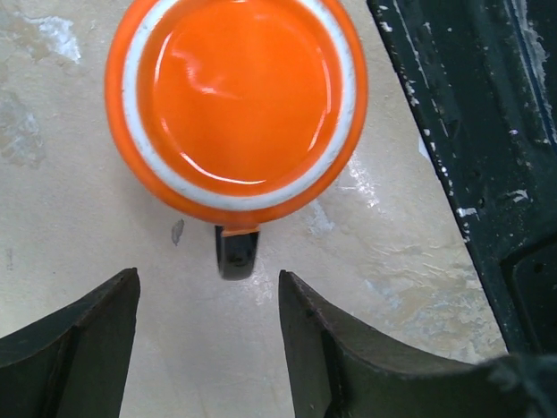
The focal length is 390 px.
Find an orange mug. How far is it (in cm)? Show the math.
Pixel: (238, 78)
Endpoints: (114, 139), (358, 139)
Size in pixels = 358 - 114 = 244 px
Actual size ≈ 7.5 cm
Distance from the camera = focal length * actual size / size in pixels = 390 * 7.5 / 244 = 12.0 cm
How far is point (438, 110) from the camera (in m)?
0.203
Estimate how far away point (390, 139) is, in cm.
20.6
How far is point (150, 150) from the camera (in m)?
0.115
